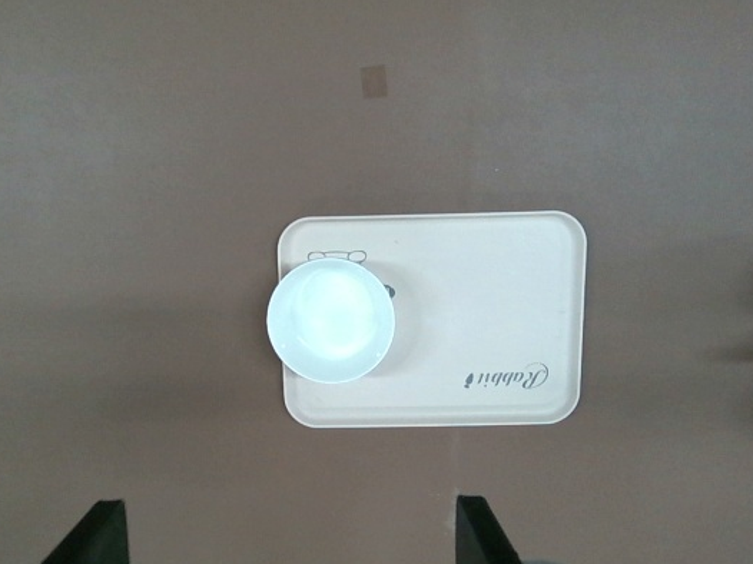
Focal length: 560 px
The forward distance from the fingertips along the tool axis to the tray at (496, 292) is 40.1 centimeters.
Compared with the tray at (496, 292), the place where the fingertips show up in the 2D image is lower.
